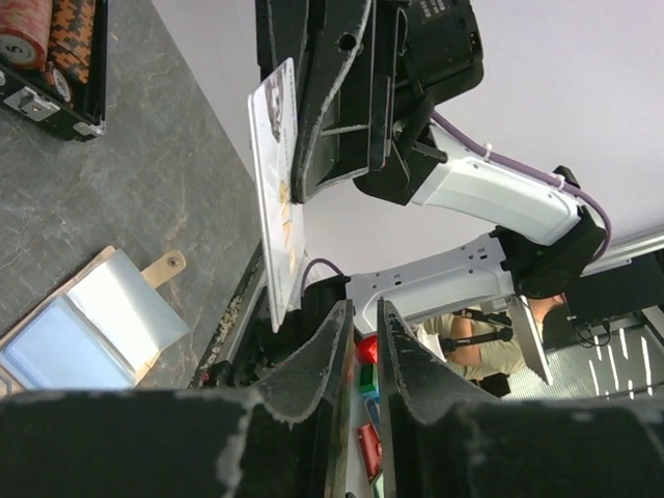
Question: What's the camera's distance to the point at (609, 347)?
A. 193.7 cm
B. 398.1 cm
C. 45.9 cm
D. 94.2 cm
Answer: B

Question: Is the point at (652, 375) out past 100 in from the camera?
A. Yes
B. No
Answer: A

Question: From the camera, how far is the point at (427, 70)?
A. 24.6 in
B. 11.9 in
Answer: B

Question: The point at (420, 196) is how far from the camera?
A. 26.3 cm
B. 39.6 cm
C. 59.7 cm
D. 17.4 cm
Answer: B

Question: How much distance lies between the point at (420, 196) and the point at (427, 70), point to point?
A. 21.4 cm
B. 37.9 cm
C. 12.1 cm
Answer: C

